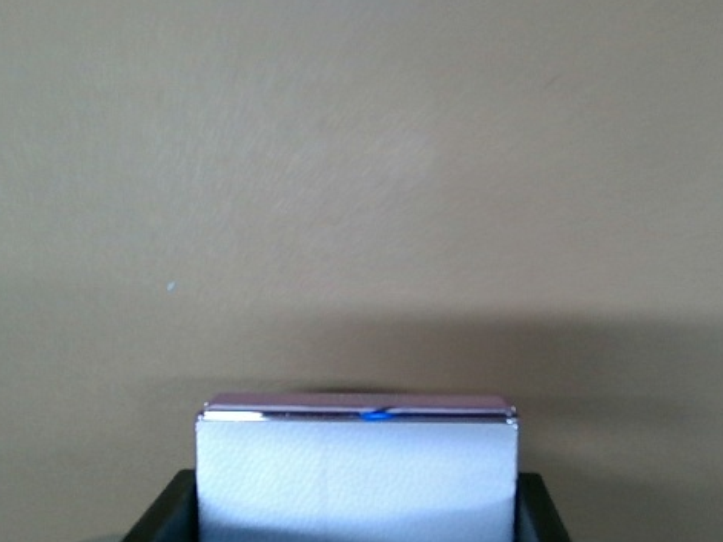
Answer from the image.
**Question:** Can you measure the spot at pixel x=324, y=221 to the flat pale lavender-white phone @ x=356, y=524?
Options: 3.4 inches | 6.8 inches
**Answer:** 3.4 inches

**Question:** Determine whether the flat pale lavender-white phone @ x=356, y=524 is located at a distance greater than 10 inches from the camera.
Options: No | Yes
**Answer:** No

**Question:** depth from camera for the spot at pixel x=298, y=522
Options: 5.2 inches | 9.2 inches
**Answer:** 5.2 inches

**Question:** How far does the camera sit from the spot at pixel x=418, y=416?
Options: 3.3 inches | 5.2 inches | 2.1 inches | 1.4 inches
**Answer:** 5.2 inches

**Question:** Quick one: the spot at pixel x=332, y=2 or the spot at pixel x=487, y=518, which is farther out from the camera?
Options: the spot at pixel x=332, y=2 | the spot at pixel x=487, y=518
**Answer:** the spot at pixel x=332, y=2

